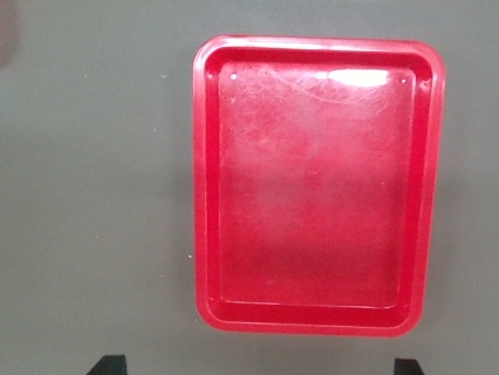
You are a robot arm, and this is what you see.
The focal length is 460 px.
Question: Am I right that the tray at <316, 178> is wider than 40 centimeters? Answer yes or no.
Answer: no

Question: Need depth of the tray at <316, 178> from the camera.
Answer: approximately 523 millimeters

